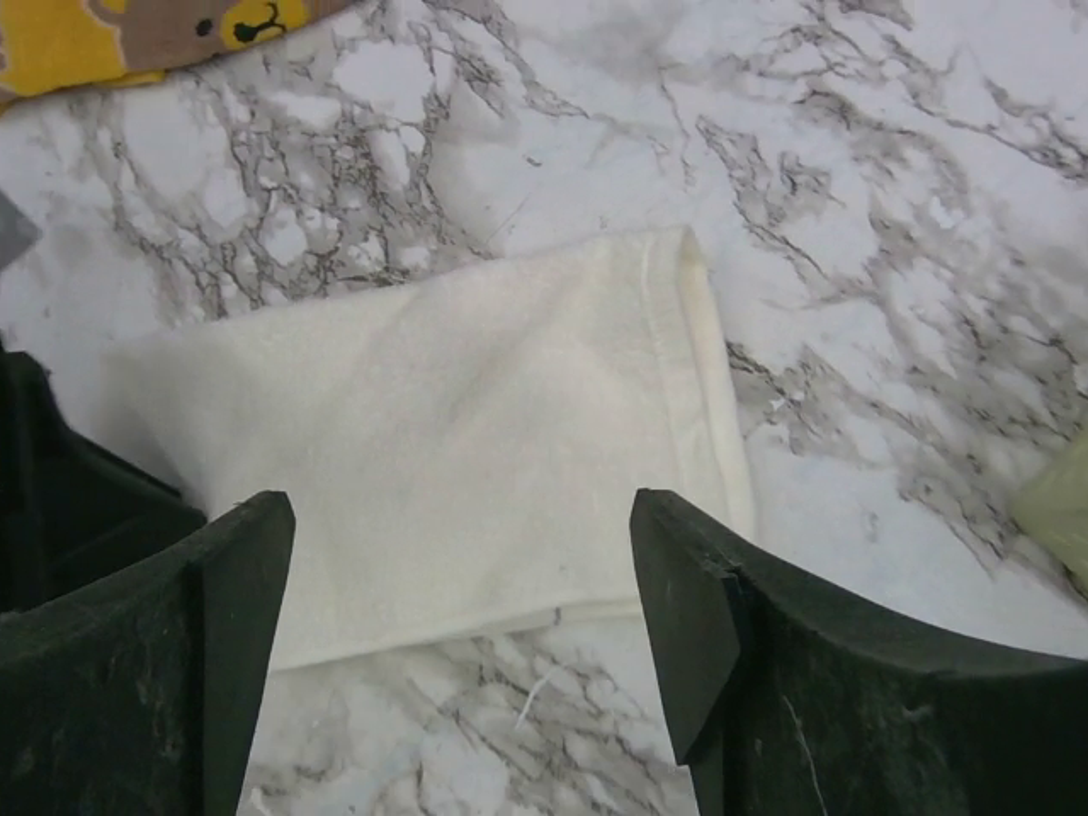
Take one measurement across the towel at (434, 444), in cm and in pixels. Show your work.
Physical size ≈ 16.3 cm
Endpoints: (402, 285), (474, 633)
Apparent size = √((474 - 402)² + (633 - 285)²) = 355 px
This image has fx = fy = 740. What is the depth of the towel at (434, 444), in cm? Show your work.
Depth = focal length · physical size / apparent size = 740 · 16.3 / 355 = 34.0 cm
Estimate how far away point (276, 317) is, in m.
0.364
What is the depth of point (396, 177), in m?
0.363
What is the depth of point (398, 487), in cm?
33.9
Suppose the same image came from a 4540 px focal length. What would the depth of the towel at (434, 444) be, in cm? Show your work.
Depth = focal length · physical size / apparent size = 4540 · 16.3 / 355 = 208.5 cm
